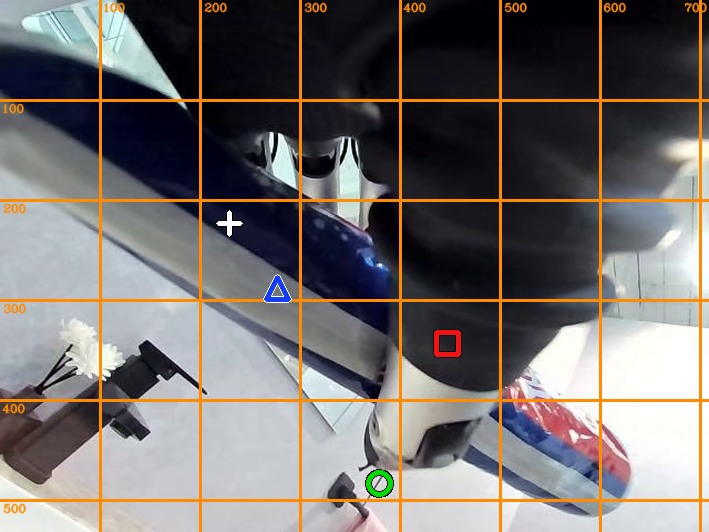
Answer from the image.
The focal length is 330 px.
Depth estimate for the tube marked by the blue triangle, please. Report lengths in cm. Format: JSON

{"result_cm": 9.1}

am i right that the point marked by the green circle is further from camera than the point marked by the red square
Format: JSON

{"result": true}

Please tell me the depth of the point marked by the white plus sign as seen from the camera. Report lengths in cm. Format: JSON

{"result_cm": 8.6}

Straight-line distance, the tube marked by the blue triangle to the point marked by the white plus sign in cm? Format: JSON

{"result_cm": 2.1}

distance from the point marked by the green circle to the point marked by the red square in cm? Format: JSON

{"result_cm": 85.1}

